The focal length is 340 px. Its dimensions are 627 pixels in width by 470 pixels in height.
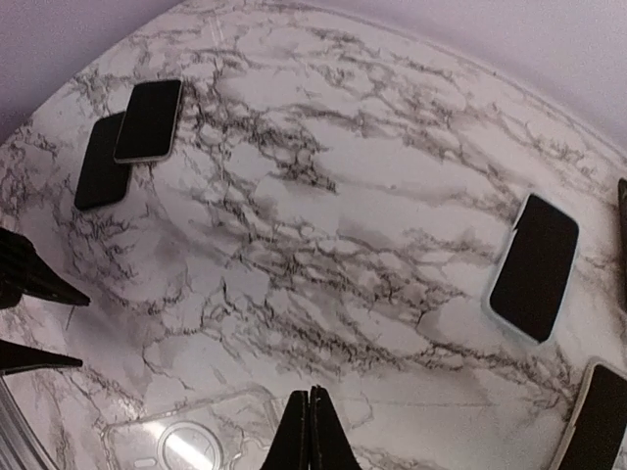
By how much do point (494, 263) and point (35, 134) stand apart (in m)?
0.679

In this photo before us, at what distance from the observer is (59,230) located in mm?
330

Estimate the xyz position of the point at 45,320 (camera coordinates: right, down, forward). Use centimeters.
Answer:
(-27.6, 9.3, 27.7)

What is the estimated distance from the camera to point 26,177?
38.0 cm

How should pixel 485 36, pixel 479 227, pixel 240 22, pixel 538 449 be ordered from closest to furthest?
1. pixel 538 449
2. pixel 479 227
3. pixel 485 36
4. pixel 240 22

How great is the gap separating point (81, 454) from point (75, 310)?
0.143 m

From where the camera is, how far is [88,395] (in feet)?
0.793

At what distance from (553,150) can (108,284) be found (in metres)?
0.548

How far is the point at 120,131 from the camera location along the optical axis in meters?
0.376

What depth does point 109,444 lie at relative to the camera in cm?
22.1

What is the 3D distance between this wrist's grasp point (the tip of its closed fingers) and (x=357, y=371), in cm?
17.1

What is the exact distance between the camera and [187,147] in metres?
0.375

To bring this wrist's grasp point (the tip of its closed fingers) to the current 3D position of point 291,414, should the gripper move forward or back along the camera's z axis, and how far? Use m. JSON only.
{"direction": "back", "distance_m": 0.017}

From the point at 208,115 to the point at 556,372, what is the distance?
47.9cm

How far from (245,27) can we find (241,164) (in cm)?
32.8

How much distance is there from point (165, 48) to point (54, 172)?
0.959 ft

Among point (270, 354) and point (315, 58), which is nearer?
point (270, 354)

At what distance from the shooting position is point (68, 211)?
342 mm

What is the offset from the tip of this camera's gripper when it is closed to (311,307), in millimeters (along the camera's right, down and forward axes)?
(4, 11, 184)

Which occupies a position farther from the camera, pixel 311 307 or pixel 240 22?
pixel 240 22

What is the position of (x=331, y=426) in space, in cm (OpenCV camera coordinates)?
(0.6, 4.6, 7.1)

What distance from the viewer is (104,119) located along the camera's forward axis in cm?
40.3

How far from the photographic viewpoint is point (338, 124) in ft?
1.239

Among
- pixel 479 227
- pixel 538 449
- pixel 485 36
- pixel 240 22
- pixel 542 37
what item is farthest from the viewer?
pixel 240 22

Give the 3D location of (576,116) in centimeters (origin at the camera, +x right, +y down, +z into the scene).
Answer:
(41.2, -17.7, 37.8)

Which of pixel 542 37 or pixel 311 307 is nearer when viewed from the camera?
pixel 311 307

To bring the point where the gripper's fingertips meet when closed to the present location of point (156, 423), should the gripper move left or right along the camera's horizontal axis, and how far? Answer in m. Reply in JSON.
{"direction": "left", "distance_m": 0.125}
